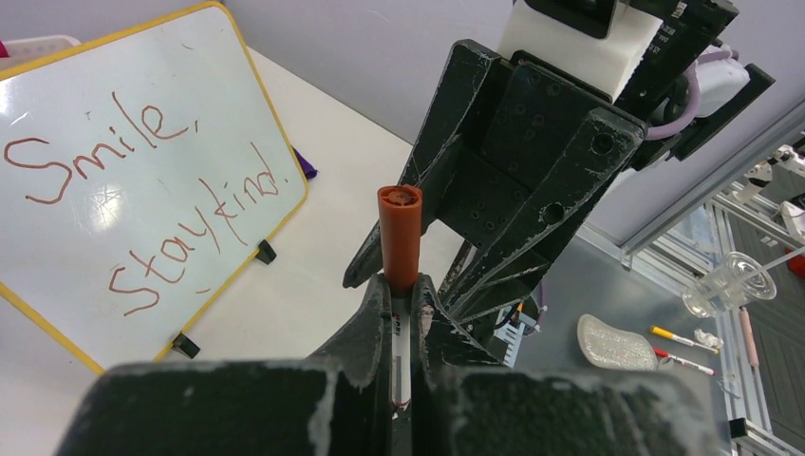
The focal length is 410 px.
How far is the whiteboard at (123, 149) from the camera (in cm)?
39.1
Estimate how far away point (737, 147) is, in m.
0.667
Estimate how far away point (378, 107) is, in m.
0.886
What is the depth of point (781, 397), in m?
1.923
